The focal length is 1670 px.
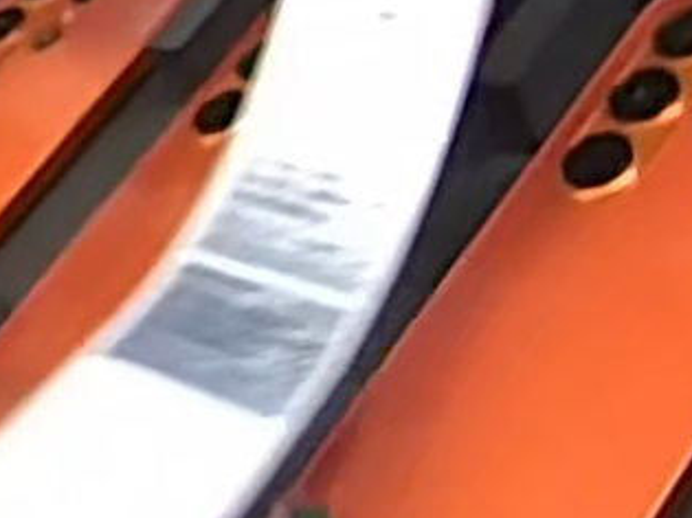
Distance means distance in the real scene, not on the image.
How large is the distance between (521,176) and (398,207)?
41 mm

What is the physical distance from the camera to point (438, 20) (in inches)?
13.83

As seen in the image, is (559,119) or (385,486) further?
(559,119)

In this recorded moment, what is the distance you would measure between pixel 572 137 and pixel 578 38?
0.031m

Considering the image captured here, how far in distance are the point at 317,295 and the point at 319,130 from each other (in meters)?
0.039

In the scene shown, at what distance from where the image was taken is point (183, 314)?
0.333 meters

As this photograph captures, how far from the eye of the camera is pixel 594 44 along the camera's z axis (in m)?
0.391

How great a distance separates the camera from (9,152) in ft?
1.608

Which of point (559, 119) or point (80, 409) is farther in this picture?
point (559, 119)

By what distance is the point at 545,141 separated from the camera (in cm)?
37.7

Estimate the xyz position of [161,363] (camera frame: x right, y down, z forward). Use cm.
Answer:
(-3.6, 2.0, 32.2)

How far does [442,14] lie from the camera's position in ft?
1.153

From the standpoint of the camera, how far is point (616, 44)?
38.8 cm

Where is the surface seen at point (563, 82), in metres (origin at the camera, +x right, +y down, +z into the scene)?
(0.050, -0.041, 0.385)

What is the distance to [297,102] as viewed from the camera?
356 mm

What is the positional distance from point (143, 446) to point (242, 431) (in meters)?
0.019

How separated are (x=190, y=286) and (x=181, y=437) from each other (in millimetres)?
44

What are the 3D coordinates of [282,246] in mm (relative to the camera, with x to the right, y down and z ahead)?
(-13, -2, 345)

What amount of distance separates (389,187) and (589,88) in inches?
2.50

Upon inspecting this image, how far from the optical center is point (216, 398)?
12.40 inches
